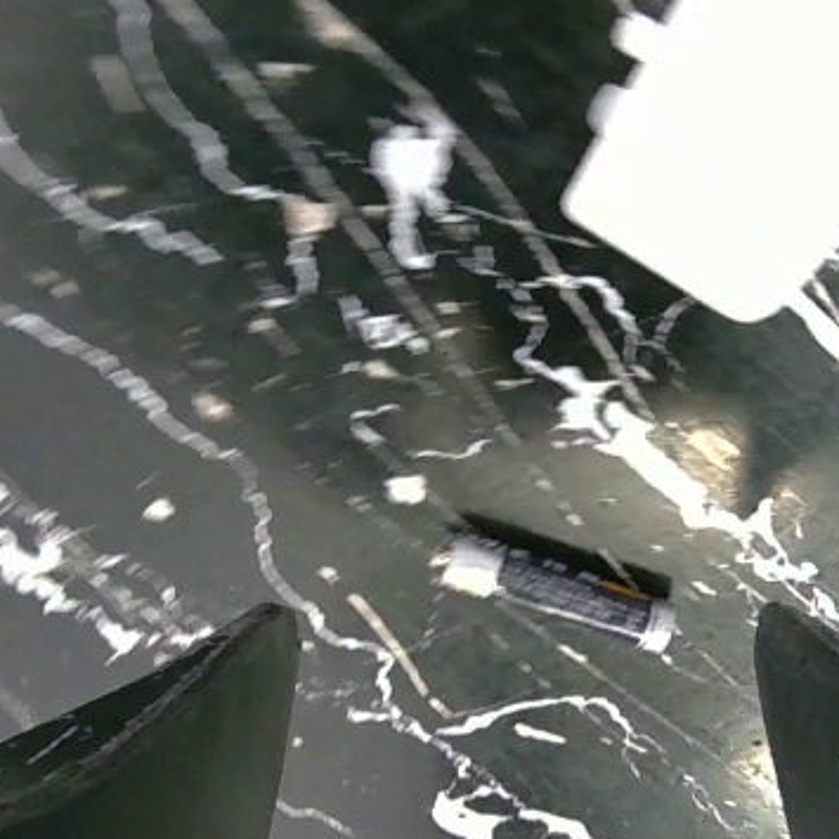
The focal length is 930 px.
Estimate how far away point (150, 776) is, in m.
0.092
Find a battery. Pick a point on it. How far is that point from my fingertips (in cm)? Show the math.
Where the fingertips would meet: pixel (530, 636), depth ≈ 14.9 cm
Battery: pixel (480, 566), depth ≈ 16.7 cm
Forward = object depth − fingertip depth = 16.7 − 14.9 = 1.8 cm
Right of the fingertips ≈ -0.9 cm
Down from the fingertips ≈ -1.0 cm
Straight-line distance = √(forward² + right² + down²) = √(1.8² + (-0.9)² + (-1.0)²) = 2.2 cm
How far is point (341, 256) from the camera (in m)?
0.142
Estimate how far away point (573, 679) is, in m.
0.188
